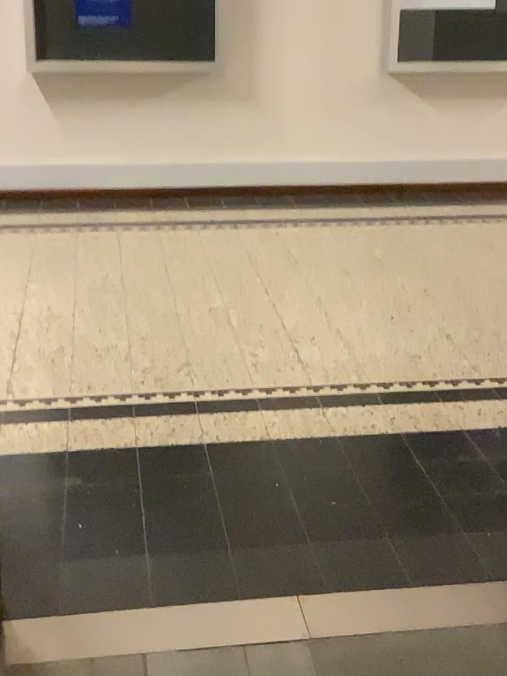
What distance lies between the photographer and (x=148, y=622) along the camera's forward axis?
243cm

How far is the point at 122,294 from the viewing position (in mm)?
4524

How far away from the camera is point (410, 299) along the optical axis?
176 inches

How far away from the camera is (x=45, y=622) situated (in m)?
2.43

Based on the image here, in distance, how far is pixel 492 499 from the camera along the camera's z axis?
2980 millimetres

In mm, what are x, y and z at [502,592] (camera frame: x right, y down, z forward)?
(566, 574, 2539)

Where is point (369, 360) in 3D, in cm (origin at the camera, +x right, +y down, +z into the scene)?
(41, 8, 388)

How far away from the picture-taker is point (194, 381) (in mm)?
3676

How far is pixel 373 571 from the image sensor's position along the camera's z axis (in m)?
2.63

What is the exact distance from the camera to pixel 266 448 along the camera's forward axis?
325cm

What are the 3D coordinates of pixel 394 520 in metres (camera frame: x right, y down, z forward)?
(0.37, 0.47, 2.87)

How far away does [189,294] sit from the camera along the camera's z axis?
451 cm
